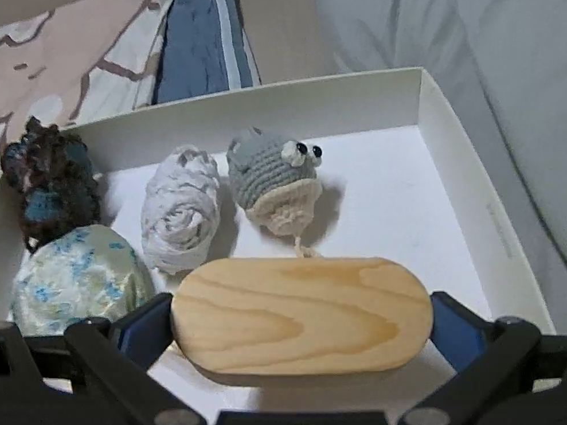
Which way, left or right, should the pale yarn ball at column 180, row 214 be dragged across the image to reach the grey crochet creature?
right
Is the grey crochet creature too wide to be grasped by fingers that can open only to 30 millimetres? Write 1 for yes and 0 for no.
1
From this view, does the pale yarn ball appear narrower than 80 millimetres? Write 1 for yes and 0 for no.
1
